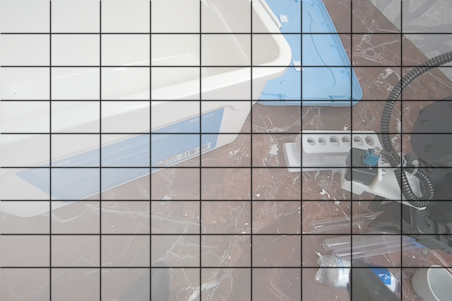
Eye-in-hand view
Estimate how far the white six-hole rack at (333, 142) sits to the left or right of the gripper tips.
From here, 11.9 cm to the right.
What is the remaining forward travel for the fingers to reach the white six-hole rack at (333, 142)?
Estimated 27.1 cm.
